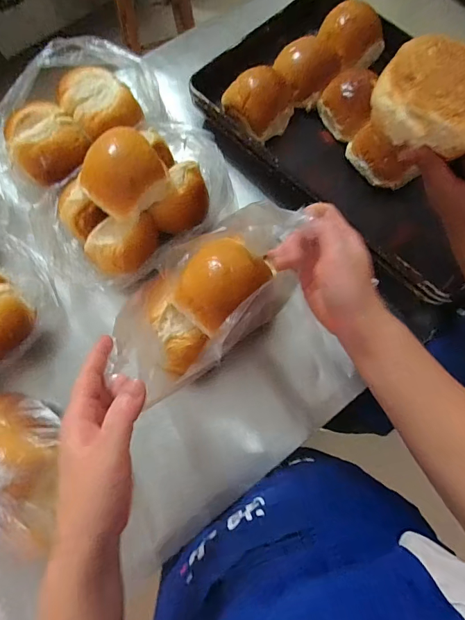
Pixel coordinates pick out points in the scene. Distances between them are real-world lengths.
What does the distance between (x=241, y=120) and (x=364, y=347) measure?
1.734ft

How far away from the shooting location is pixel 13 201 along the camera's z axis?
745mm

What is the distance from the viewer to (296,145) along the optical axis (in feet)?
2.484

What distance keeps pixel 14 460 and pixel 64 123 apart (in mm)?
533

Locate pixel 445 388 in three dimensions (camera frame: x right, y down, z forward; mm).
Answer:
(188, 69, 348)

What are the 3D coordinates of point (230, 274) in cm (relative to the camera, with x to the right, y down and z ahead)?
(-0.2, -4.5, 50.3)

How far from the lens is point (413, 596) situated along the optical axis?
20.8 centimetres

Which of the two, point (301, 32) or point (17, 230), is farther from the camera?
point (301, 32)

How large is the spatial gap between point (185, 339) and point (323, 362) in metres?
0.234

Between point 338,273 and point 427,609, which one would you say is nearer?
point 427,609

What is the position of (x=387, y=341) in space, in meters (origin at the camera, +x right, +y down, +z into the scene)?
(0.135, 0.028, 0.345)

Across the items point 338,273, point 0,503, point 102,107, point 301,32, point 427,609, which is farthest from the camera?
point 301,32

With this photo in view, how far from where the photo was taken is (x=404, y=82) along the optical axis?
0.382m

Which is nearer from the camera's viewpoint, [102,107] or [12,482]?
[12,482]

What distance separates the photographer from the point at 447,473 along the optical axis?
347 mm

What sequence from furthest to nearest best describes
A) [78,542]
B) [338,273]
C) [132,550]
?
[132,550] > [338,273] > [78,542]

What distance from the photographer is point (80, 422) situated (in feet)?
0.962

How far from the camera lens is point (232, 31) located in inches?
33.73

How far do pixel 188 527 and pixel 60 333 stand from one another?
383 millimetres

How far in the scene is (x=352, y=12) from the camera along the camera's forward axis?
2.453ft

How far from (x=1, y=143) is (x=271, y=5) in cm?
66.9

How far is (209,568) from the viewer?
423mm

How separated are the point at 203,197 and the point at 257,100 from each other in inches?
7.97
